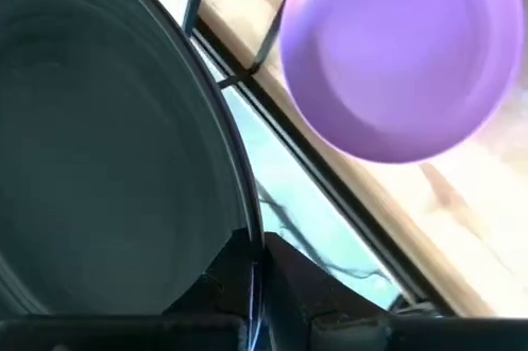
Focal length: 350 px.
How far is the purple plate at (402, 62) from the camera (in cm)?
29.0
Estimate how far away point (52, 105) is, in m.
0.150
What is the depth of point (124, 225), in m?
0.151
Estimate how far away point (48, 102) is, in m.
0.150
